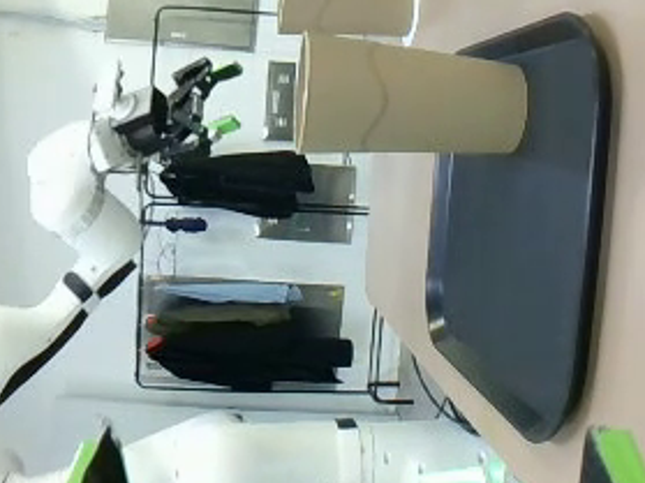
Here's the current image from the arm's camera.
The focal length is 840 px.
Can you tell whether the cup at (371, 95) is broader than 0.1 m?
Answer: no
Depth estimate for the cup at (371, 95), please. A rough figure will do.
Answer: I'd say 0.55 m.
